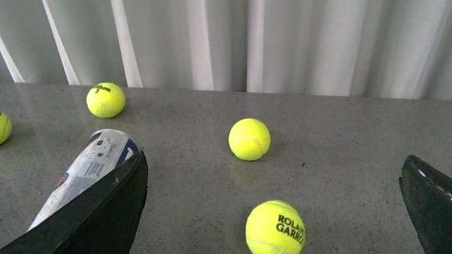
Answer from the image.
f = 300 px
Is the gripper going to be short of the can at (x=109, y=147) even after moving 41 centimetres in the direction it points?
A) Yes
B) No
B) No
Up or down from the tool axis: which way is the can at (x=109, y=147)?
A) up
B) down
B) down
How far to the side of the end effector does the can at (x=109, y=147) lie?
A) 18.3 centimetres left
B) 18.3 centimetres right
A) 18.3 centimetres left
